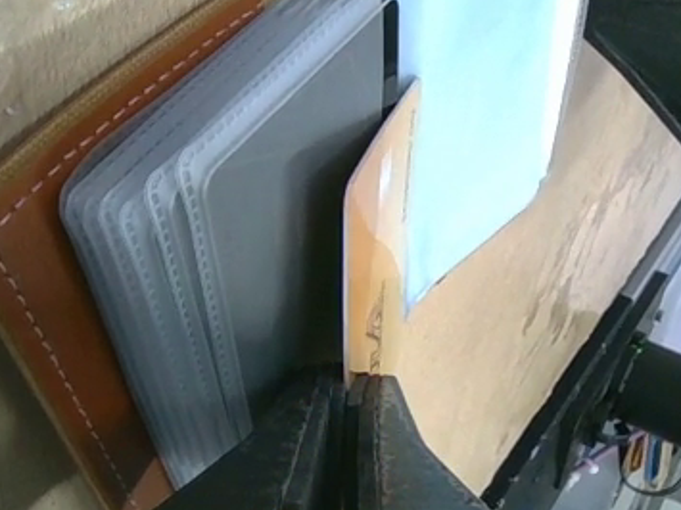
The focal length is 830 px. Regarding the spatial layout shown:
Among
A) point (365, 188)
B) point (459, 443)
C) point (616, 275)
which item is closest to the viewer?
point (365, 188)

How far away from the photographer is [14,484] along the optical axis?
12.3cm

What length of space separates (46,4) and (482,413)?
286 mm

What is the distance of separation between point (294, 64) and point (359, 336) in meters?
0.052

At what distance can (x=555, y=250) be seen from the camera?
35.1 centimetres

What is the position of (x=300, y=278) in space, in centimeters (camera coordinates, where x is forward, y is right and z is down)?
(13.7, -0.6, 0.4)

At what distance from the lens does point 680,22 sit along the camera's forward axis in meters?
0.215

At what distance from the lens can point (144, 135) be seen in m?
0.103

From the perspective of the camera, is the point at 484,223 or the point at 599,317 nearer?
the point at 484,223

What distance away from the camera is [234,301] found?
0.399ft

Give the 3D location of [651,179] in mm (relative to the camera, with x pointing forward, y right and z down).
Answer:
(487, 188, -46)

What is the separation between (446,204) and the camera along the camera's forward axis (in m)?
0.185

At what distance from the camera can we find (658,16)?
0.216 meters

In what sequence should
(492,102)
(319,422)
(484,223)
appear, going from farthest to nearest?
(484,223)
(492,102)
(319,422)

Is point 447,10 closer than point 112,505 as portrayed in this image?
No

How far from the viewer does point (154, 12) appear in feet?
0.364

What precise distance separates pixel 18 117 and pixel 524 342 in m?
0.301

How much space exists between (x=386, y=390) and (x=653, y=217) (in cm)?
47.6

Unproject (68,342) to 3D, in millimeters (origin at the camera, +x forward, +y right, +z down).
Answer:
(109, -35, 11)

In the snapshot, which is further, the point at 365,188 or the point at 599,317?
the point at 599,317

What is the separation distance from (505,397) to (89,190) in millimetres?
307

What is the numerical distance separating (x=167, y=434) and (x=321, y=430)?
3.1cm

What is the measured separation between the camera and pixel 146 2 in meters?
0.109
